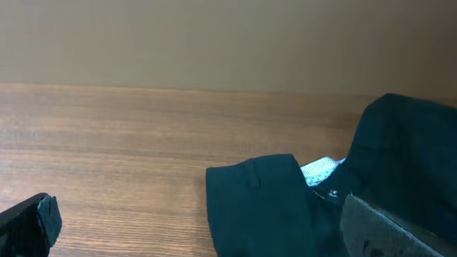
Is the gripper currently to the right of the black cloth at <424, 167>, so that it must move left? Yes or no?

no

Would the gripper still be short of the black cloth at <424, 167> after advancing 5.2 in in the direction it points? Yes or no?

yes

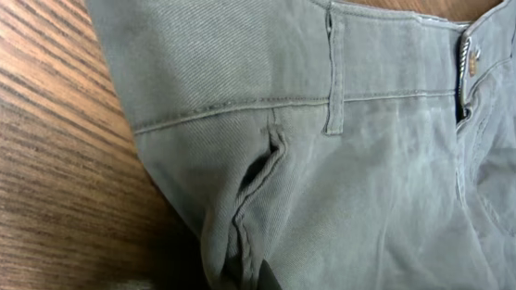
Is the gripper currently to the right of the grey cloth at <336, 119>, so that it must move left? Yes or no?

no

Would the gripper still be short of the grey cloth at <336, 119> after advancing 1.1 in in the direction it points? Yes or no?

yes

